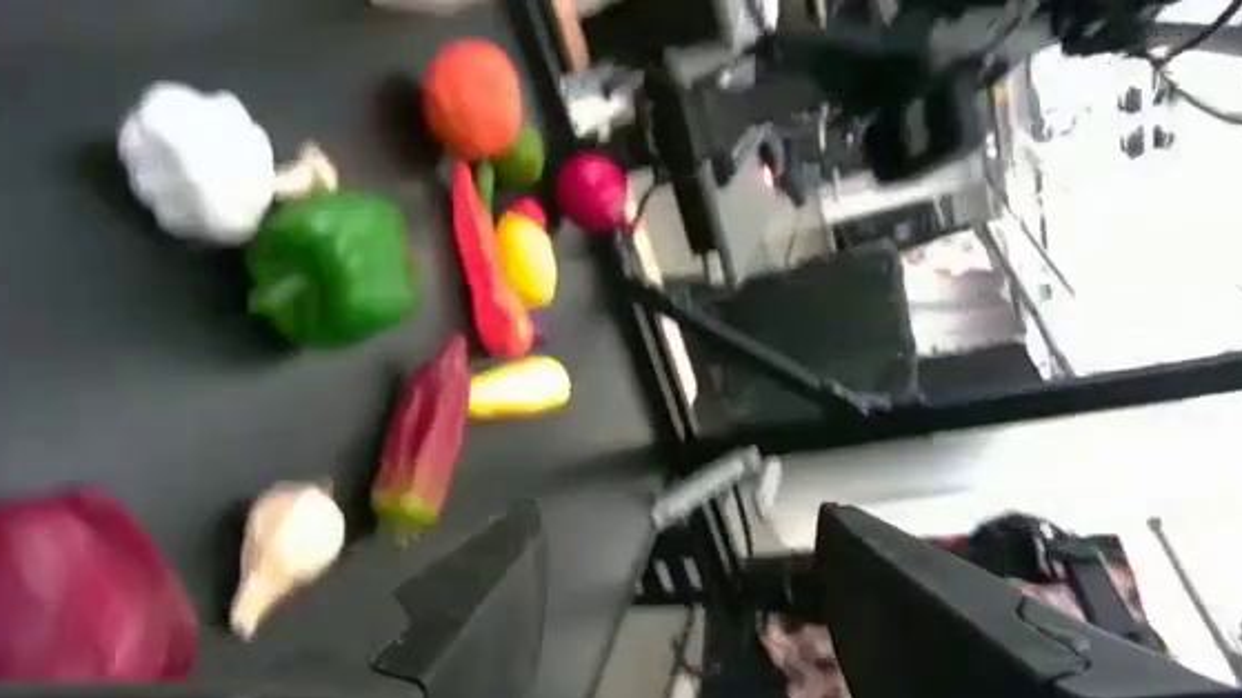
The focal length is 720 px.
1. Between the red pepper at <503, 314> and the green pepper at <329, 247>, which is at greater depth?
the red pepper
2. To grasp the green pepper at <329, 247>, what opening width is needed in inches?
3.0 in
